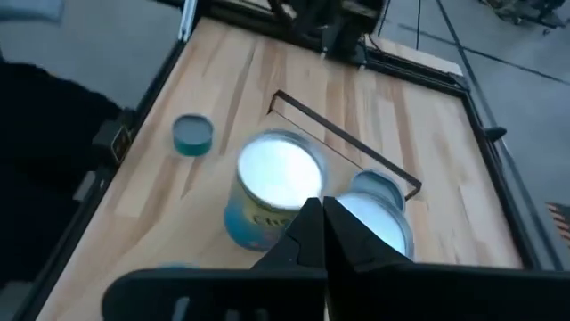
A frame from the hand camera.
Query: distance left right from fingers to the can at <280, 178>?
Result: Left 18mm
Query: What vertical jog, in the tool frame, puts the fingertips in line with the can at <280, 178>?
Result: Down 27mm
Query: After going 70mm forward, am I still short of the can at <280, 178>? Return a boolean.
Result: True
